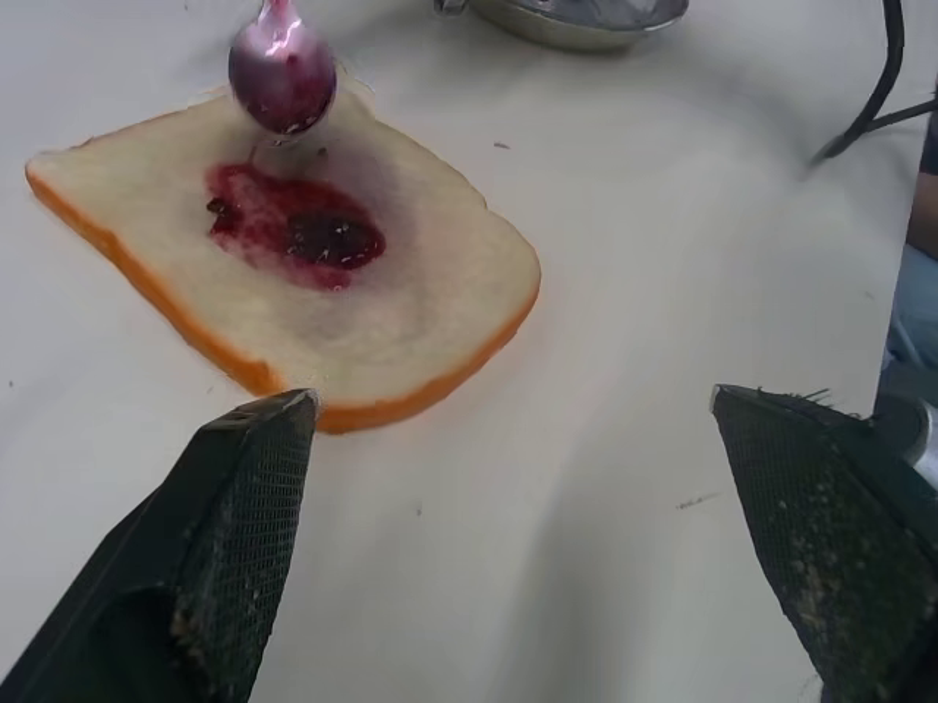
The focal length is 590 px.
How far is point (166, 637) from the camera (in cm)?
5.8
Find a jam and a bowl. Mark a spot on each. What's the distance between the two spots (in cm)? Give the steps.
Jam: pixel (293, 226), depth ≈ 17.0 cm
Bowl: pixel (586, 24), depth ≈ 26.7 cm
Gap across the image ≈ 15.9 cm
Depth gap = 26.7 - 17.0 = 9.7 cm
Distance = √(gap across the image² + depth gap²) = √(15.9² + 9.7²) = 18.6 cm
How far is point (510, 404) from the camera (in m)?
0.164
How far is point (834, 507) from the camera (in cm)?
6.8
